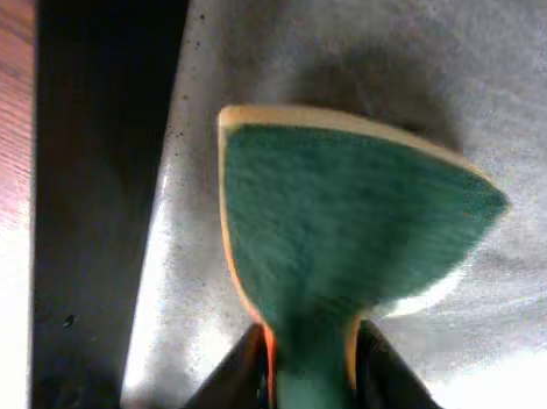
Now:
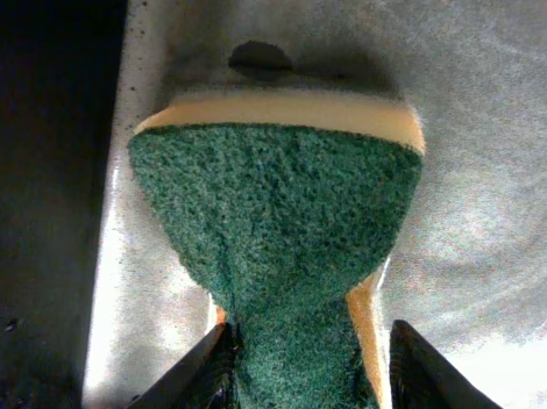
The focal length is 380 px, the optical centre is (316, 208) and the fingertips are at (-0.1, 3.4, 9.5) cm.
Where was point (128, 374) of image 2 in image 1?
[165, 376]
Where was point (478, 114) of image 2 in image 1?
[539, 107]
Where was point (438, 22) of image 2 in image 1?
[489, 27]
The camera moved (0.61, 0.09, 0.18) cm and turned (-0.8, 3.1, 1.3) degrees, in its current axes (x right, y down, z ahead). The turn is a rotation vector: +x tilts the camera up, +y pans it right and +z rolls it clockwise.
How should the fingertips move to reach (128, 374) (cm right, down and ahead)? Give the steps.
Same point in image 1: (165, 376)
Lens distortion: small, but the shift is too small to rely on once the turn is undone
Estimated depth ≈ 13.9 cm
Right of the camera ≈ -7.0 cm
Down from the camera ≈ 6.2 cm
From the fingertips = (right, down, depth) − fingertips = (-7.0, 6.2, 13.9) − (-0.1, 3.4, 9.5) = (-6.9, 2.8, 4.4) cm
Is that point where the fingertips would close? no
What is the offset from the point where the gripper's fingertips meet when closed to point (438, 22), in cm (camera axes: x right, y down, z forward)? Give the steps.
Same point in image 1: (489, 27)
Lens distortion: small
Without the rotation = (489, 27) rotated by (0.8, -3.1, -1.3) degrees = (462, 21)
Disparity in x = 462 − 438 = 24 px
Pixels from centre = 462 − 316 = 146 px
Depth = (focal length × move right − pixels from centre × move ahead) / disparity = (380 × 0.61 − 146 × 0.18) / 24 = (231.8 − 26.28) / 24 = 205.52 / 24 = 8.6 cm
Right of the camera = (x − centre x) × depth / focal length = (438 − 316) × 8.6 / 380 = 2.8 cm
Down from the camera = (y − centre y) × depth / focal length = (22 − 208) × 8.6 / 380 = -4.2 cm
From the fingertips = (right, down, depth) − fingertips = (2.8, -4.2, 8.6) − (-0.1, 3.4, 9.5) = (2.9, -7.6, -0.9) cm
Is that point where the fingertips would close? no
